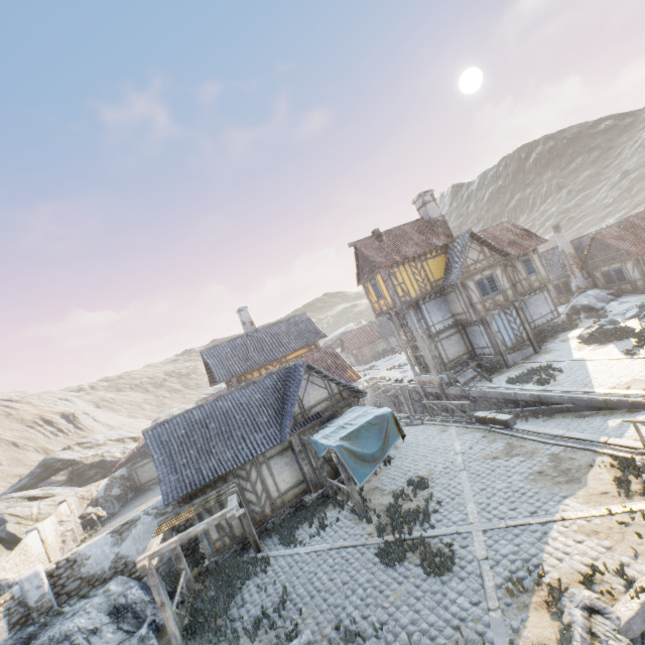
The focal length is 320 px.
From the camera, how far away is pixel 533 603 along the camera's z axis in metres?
7.04

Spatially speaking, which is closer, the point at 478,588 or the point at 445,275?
the point at 478,588

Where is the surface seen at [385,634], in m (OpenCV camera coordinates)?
(1.51, 7.48, 7.74)

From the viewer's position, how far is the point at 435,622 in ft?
24.7

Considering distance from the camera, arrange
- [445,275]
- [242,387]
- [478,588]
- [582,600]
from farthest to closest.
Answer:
[445,275] > [242,387] > [478,588] > [582,600]

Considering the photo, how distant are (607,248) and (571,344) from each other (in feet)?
41.7

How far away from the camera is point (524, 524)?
912cm

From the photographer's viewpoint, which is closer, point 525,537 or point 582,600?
point 582,600

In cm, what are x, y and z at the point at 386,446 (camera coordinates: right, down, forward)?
(267, 519, 1344)

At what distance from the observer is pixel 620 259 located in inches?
1077

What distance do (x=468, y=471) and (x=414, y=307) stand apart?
44.8 feet

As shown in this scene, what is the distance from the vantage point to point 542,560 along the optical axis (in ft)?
25.9

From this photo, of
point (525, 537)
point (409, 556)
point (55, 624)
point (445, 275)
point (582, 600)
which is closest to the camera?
point (582, 600)

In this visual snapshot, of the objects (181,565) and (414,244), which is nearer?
(181,565)

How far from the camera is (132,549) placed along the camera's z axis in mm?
14617

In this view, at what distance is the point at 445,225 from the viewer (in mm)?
26828

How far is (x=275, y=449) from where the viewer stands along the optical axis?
15.6 metres

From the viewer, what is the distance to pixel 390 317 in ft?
88.0

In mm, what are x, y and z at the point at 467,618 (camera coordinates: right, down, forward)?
(3277, 6703, 7309)

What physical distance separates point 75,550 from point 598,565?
1819cm

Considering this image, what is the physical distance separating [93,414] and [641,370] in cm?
8735

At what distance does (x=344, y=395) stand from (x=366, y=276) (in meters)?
11.8

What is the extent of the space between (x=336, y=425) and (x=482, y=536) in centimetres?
694
